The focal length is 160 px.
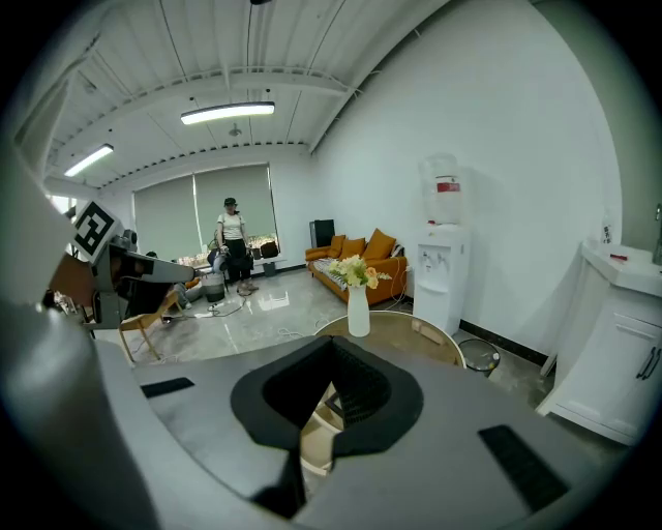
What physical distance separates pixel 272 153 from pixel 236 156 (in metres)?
0.812

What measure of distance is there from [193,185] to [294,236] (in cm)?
265.2

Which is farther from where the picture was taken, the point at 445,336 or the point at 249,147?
the point at 249,147

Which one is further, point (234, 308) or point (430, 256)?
point (234, 308)

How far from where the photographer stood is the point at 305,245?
3687 millimetres

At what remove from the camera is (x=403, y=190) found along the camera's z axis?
140.3cm

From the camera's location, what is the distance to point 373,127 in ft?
4.950

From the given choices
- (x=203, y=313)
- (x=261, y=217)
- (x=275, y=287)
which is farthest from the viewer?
(x=261, y=217)

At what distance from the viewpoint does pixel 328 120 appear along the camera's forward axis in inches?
83.51

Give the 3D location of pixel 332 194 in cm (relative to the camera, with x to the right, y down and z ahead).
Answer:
(-0.3, -124.8, 288.7)

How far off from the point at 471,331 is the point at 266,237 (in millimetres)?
3803

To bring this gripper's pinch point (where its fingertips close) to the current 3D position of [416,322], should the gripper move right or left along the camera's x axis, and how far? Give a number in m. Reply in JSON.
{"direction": "right", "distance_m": 0.406}

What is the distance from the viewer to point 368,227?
2069mm

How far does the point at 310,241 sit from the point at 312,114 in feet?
8.549

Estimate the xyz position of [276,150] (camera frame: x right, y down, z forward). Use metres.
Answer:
(-1.256, -2.435, 3.013)

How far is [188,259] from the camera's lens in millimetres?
2868

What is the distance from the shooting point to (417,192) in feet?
4.152

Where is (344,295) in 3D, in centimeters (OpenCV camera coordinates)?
(11.7, 34.6, 146.7)

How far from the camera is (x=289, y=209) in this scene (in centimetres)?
344.5

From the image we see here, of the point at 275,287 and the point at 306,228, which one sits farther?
the point at 306,228

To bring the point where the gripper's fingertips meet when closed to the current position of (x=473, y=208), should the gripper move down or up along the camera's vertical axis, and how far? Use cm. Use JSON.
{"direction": "up", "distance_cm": 40.6}

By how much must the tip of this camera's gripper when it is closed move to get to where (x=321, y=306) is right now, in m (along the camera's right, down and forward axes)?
(-0.130, 0.514, 1.711)

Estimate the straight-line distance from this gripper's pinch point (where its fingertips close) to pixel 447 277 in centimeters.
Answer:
106.4

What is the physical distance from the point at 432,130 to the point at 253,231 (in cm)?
357.8

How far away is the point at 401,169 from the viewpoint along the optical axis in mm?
1350

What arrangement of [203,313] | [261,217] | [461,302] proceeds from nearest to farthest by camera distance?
[461,302] < [203,313] < [261,217]

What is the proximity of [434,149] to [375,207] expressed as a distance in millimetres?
948
